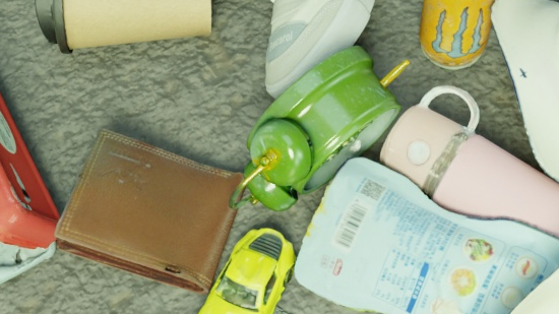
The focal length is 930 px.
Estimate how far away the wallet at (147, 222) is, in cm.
70.5
